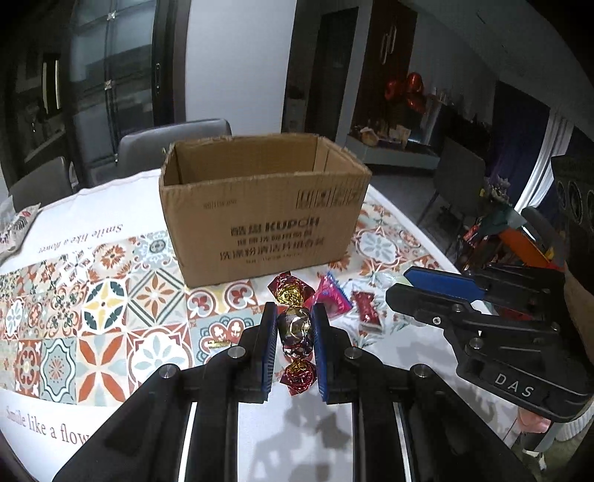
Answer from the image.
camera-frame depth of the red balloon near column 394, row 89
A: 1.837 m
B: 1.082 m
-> A
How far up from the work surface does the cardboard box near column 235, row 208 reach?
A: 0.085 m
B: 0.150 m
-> B
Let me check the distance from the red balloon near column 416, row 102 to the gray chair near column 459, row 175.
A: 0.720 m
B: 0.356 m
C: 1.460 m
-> C
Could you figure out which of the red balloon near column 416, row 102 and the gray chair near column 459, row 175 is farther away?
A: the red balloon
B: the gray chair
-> A
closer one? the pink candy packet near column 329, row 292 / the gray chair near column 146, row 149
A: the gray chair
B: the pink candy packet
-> B
